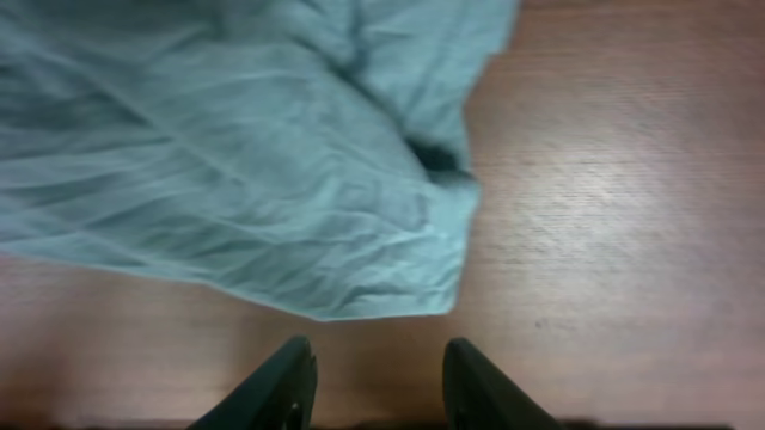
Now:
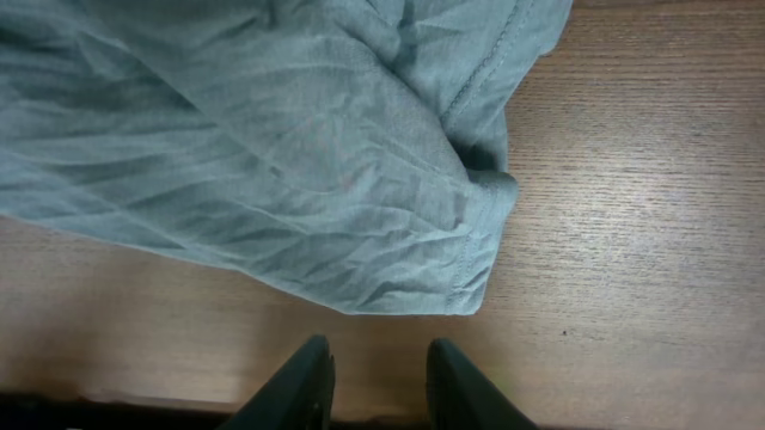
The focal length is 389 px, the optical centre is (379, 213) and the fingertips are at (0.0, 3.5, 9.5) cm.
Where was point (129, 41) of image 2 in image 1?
[78, 58]
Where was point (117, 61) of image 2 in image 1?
[65, 79]
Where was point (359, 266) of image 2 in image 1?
[329, 273]
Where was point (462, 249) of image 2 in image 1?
[429, 249]
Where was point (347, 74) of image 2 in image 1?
[300, 83]
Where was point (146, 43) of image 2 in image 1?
[96, 59]
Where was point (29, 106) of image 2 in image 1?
out of view
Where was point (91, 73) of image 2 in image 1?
[39, 91]
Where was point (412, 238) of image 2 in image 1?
[380, 241]
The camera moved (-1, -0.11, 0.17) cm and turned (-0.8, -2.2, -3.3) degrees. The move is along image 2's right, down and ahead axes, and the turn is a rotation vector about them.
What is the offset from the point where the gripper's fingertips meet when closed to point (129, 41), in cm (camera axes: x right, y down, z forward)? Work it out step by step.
Same point in image 1: (78, 58)
Lens distortion: small
Corrected for the turn = (78, 58) rotated by (0.8, 2.2, 3.3) degrees = (109, 40)
Parallax in x = 109 - 129 = -20 px
Pixels from centre = 109 - 379 = -270 px
Depth = (focal length · move right - pixels from centre · move ahead) / parallax = (389 · (-1) - (-270) · 0.17) / (-20) = (-389 - (-45.9)) / (-20) = -343.1 / (-20) = 17.2 cm
Right of the camera ≈ -11.2 cm
Down from the camera ≈ -7.7 cm
Offset = (right, down, depth) - fingertips = (-11.2, -7.7, 17.2) - (0.0, 3.5, 9.5) = (-11.2, -11.2, 7.7) cm
Between the fingers? no
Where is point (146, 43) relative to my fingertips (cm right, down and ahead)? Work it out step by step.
Same point in image 1: (96, 59)
Lens distortion: small
Corrected for the turn = (96, 59) rotated by (0.8, 2.2, 3.3) degrees = (126, 41)
Parallax in x = 126 - 146 = -20 px
Pixels from centre = 126 - 379 = -253 px
Depth = (focal length · move right - pixels from centre · move ahead) / parallax = (389 · (-1) - (-253) · 0.17) / (-20) = (-389 - (-43.01)) / (-20) = -345.99 / (-20) = 17.3 cm
Right of the camera ≈ -10.5 cm
Down from the camera ≈ -7.7 cm
Offset = (right, down, depth) - fingertips = (-10.5, -7.7, 17.3) - (0.0, 3.5, 9.5) = (-10.5, -11.2, 7.8) cm
Between the fingers? no
